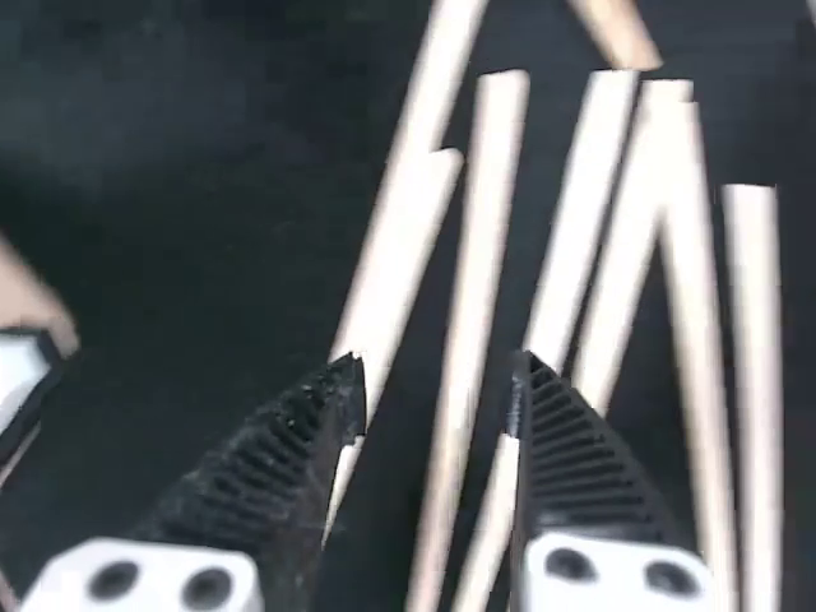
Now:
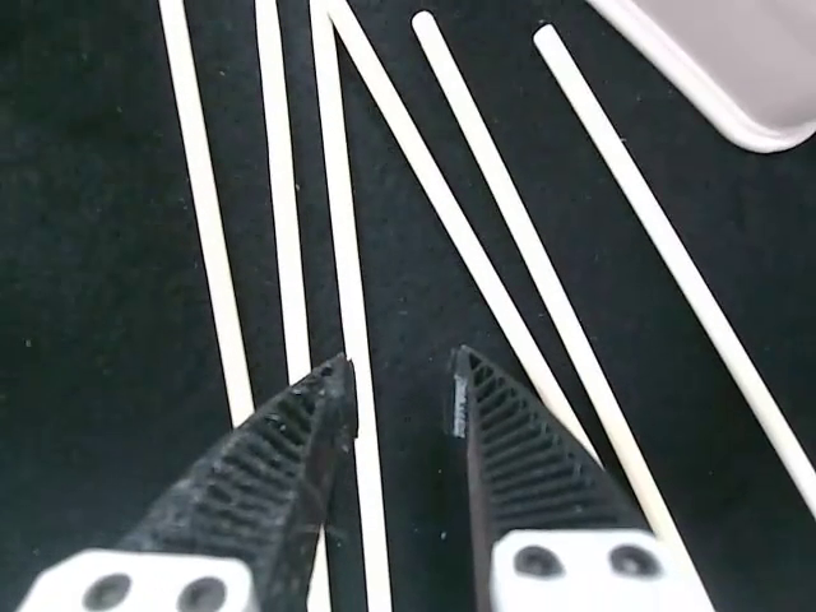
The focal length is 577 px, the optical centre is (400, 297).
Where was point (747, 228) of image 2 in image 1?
out of view
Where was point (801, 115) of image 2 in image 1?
out of view
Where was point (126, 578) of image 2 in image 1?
on the gripper
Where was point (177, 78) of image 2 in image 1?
[477, 156]
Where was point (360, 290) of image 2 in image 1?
hidden
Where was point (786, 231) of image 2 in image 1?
out of view
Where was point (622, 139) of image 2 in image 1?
out of view
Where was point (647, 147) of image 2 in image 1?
out of view
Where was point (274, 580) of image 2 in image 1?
on the gripper
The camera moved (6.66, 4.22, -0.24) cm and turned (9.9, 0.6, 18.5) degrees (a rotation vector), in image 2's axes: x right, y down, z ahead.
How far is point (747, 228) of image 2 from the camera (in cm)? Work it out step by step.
Same point in image 1: out of view, so can't triangulate
Estimated depth: about 15.9 cm
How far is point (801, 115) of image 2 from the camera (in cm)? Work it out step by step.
Same point in image 1: out of view, so can't triangulate
Estimated depth: about 14.3 cm
